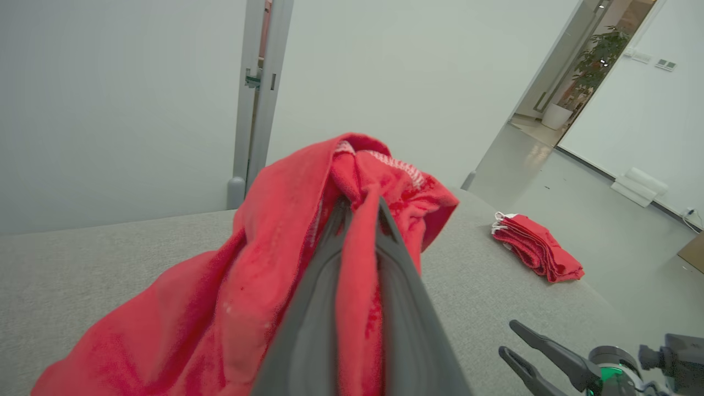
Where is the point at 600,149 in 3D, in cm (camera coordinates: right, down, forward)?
(296.9, -48.0, 309.7)

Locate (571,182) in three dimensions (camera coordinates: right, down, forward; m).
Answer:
(2.162, -0.076, 2.585)

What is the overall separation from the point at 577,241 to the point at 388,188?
2117mm

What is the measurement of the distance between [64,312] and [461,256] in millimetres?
505

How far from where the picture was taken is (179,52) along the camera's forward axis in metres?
0.458

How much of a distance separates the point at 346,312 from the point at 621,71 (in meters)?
4.389

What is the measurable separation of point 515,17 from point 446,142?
43.2cm

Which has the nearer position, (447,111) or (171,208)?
(171,208)

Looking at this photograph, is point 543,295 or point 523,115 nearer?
point 543,295

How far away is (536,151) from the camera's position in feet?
10.550

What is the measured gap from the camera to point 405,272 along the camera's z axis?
7.2 centimetres

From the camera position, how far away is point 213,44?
0.477 m

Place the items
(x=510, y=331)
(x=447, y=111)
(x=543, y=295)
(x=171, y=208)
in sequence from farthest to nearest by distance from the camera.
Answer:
(x=447, y=111) → (x=171, y=208) → (x=543, y=295) → (x=510, y=331)

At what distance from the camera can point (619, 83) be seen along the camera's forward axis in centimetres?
290.9

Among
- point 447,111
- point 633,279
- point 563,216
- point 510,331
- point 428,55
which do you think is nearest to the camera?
point 510,331

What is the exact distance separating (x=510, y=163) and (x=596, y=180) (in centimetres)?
126.1

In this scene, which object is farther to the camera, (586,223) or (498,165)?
(498,165)

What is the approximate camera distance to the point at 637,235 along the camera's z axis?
2.002 meters

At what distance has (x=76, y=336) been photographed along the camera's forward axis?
0.692 feet

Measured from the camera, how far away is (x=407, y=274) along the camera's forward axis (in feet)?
0.234

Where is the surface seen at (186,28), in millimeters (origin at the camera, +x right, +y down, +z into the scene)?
(-279, -275, 443)

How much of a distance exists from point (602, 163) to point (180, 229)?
4.223 meters

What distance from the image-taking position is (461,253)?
467 millimetres
